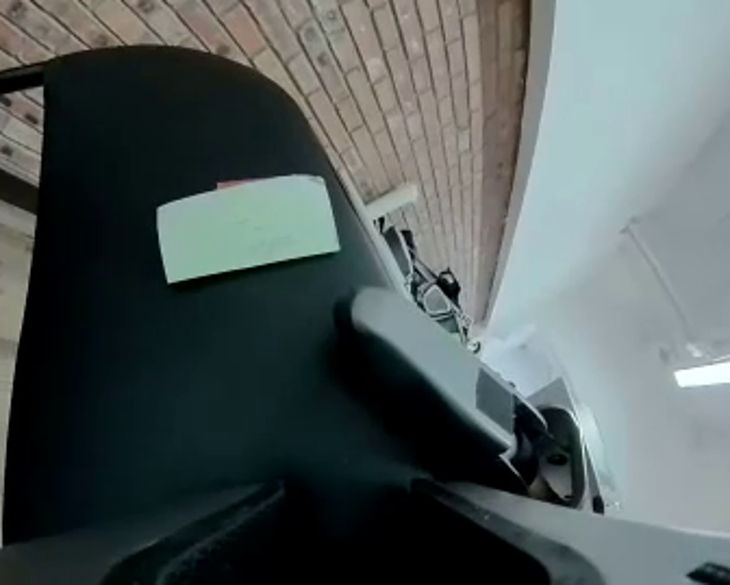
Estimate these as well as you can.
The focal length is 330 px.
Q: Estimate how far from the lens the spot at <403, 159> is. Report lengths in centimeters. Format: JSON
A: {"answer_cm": 109.7}
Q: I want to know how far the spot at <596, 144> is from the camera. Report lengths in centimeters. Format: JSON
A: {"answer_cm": 117.9}
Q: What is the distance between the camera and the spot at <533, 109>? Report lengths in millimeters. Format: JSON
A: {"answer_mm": 965}
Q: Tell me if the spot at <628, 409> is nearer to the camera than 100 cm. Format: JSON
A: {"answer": false}
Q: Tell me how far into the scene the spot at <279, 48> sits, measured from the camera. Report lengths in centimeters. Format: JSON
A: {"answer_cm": 62.8}
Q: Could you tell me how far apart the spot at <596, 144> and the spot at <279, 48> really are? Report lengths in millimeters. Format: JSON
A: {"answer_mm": 1270}
